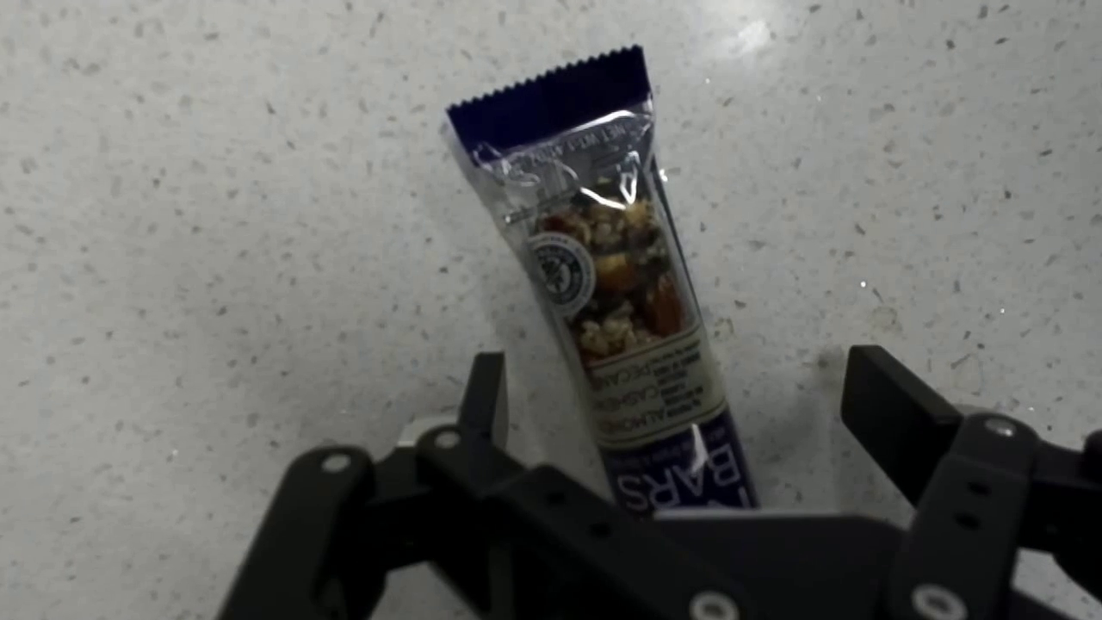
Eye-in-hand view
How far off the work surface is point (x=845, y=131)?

Its height is 0 mm.

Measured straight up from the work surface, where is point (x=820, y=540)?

Its height is 84 mm.

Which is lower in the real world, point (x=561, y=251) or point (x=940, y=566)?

Point (x=561, y=251) is lower.

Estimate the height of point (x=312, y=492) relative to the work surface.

It's 74 mm up.

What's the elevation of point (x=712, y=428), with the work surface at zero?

Its height is 18 mm.

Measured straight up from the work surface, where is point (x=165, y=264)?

Its height is 0 mm.

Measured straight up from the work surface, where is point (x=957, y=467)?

Its height is 76 mm.

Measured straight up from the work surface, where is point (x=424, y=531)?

It's 63 mm up.

